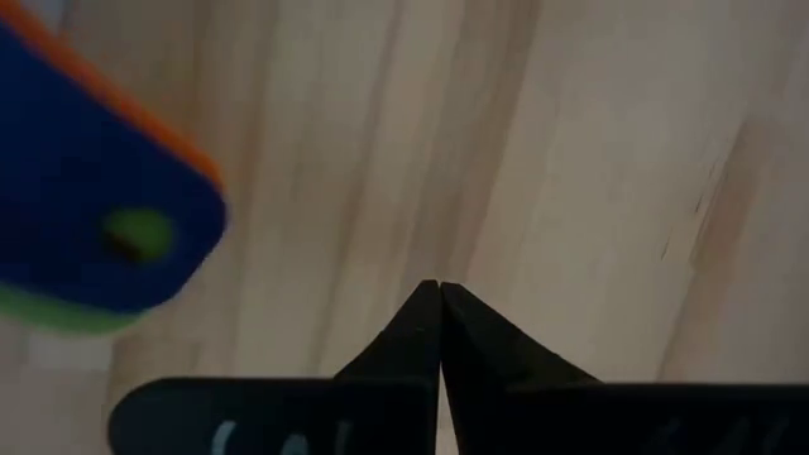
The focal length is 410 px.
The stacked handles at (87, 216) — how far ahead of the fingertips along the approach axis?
0.7 inches
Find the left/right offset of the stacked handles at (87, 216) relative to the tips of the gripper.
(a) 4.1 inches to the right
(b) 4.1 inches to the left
(b)
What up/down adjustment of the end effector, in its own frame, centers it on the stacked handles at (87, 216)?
0.7 inches up
